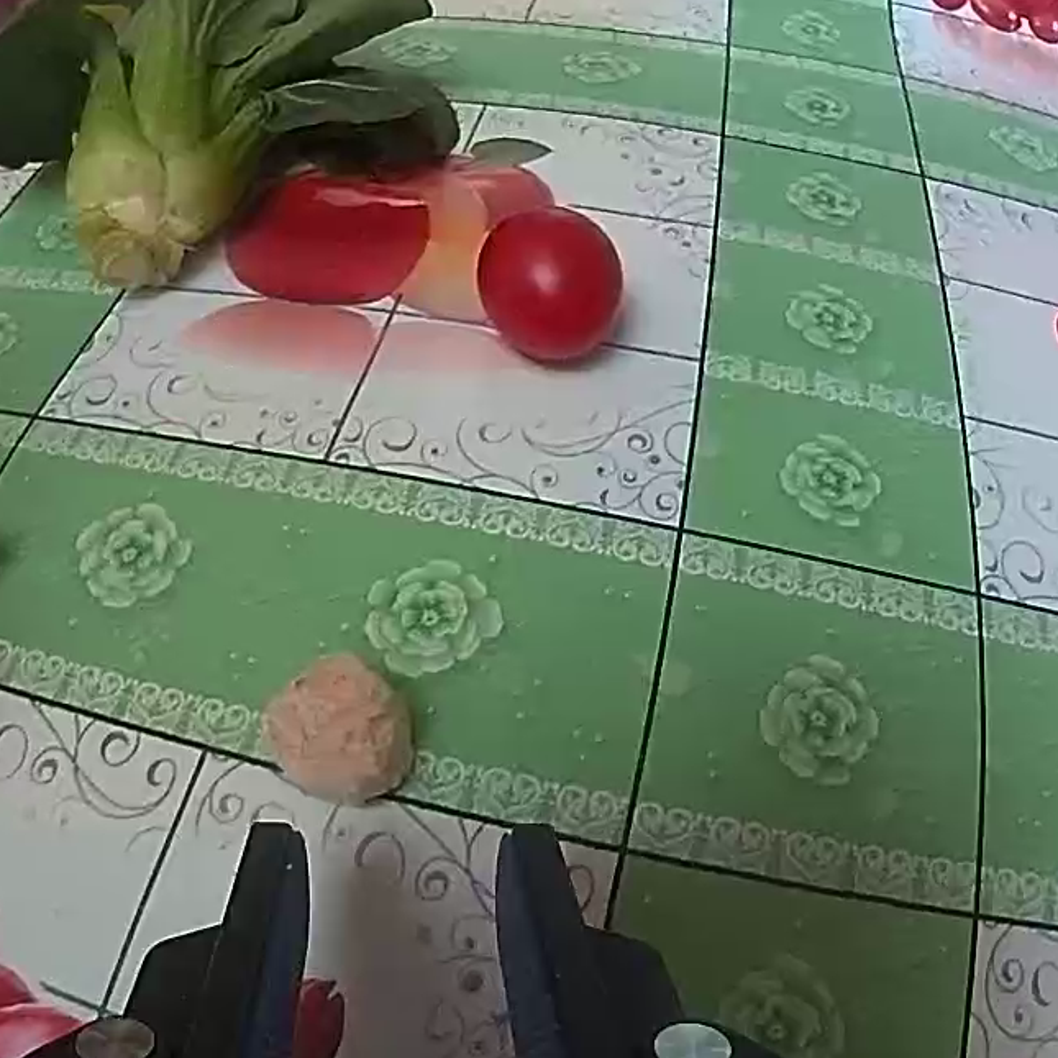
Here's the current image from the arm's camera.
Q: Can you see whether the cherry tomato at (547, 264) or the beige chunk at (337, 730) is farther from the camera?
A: the cherry tomato
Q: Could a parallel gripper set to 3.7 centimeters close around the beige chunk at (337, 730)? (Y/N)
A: Y
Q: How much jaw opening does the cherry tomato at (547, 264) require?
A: 2.9 centimeters
